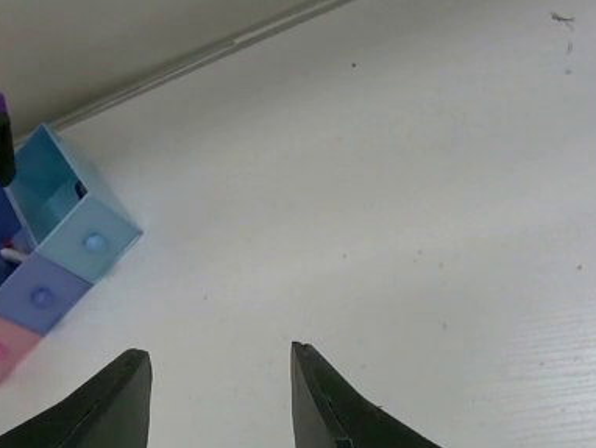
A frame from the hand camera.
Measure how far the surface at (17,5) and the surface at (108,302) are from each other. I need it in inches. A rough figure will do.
14 inches.
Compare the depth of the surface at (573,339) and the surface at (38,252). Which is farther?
The surface at (38,252).
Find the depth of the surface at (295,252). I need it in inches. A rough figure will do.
20 inches.
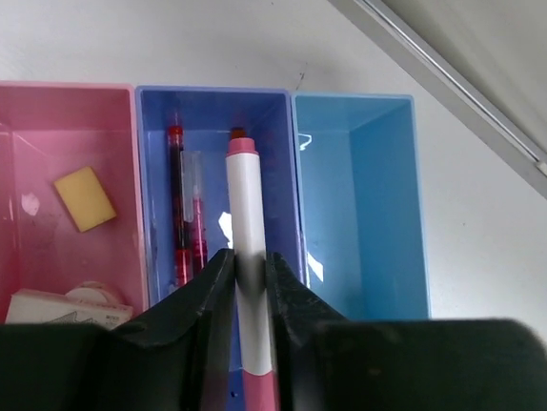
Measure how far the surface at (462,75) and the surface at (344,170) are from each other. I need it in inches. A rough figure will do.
6 inches.
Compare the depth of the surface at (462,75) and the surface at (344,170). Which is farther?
The surface at (462,75).
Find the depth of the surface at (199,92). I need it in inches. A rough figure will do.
7 inches.
